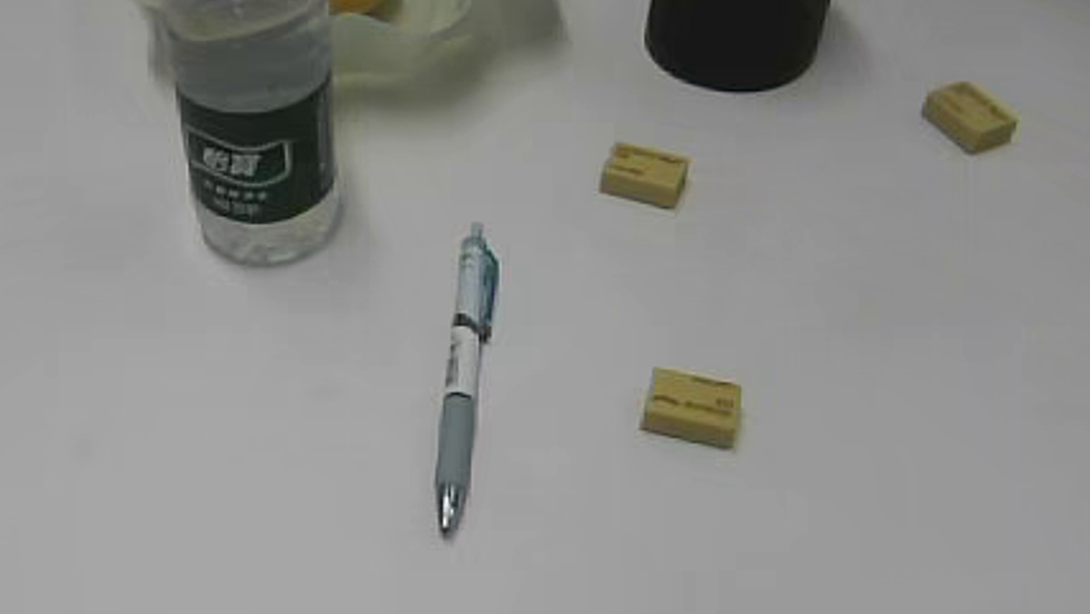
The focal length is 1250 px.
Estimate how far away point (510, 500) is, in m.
0.43
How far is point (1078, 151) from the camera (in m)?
0.53
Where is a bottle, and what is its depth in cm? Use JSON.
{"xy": [248, 8], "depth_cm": 41.7}
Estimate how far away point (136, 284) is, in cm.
50.1
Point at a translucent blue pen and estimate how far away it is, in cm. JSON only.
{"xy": [480, 268], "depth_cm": 48.8}
